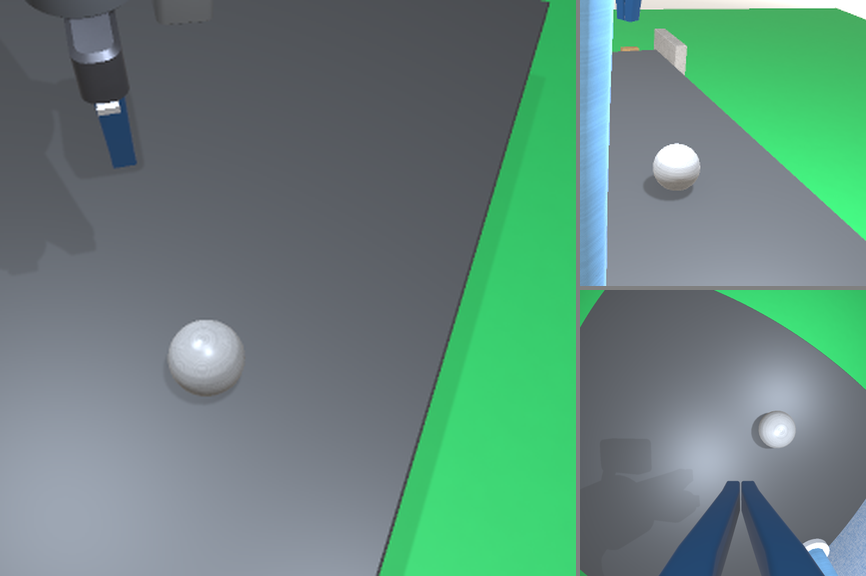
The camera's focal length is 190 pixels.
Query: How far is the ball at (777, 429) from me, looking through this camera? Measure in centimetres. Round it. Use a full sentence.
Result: The distance from the camera to the ball at (777, 429) comes out to 29 cm.
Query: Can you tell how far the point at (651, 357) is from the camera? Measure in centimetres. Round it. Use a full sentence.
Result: The camera is separated from the point at (651, 357) by 36 cm.
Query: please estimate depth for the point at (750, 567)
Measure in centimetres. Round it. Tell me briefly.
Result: The point at (750, 567) sits 40 cm from the camera.
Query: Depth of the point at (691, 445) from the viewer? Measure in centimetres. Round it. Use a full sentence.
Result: Relative to the camera, the point at (691, 445) sits at a depth of 38 cm.
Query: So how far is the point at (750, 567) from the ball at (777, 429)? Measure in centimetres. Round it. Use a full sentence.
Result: From the point at (750, 567) to the ball at (777, 429) it is 37 cm.
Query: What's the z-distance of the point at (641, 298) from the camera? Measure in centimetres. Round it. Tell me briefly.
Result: The point at (641, 298) sits 35 cm from the camera.
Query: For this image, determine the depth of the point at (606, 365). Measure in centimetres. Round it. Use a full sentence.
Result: From the viewpoint of this photo, the point at (606, 365) is 38 cm away.
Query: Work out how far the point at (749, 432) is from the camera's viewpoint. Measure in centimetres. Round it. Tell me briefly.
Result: The point at (749, 432) is at a depth of 36 cm.
